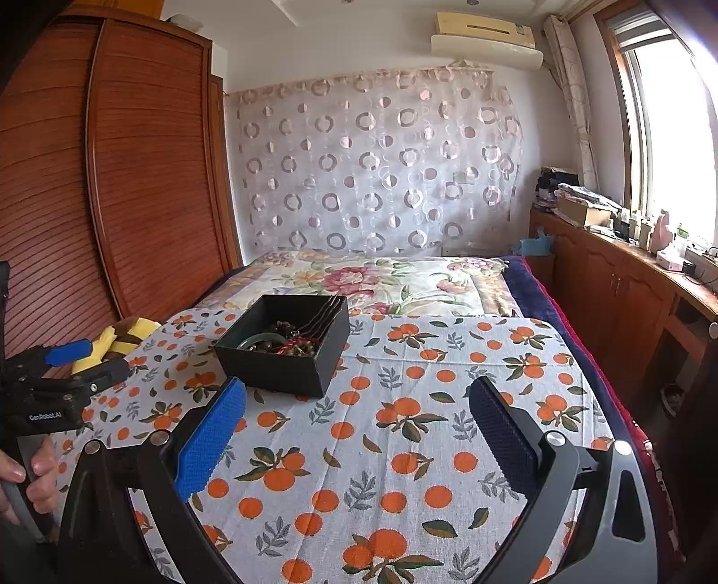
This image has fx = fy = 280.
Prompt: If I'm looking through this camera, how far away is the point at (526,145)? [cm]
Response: The depth is 159.3 cm.

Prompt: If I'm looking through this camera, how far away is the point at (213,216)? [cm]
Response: The depth is 124.7 cm.

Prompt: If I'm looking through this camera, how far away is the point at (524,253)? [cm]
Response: The depth is 155.7 cm.

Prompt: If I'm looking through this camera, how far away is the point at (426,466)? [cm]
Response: The depth is 19.7 cm.

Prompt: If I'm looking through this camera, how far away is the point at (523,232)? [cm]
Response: The depth is 189.8 cm.

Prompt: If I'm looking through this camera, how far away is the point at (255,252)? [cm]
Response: The depth is 236.5 cm.

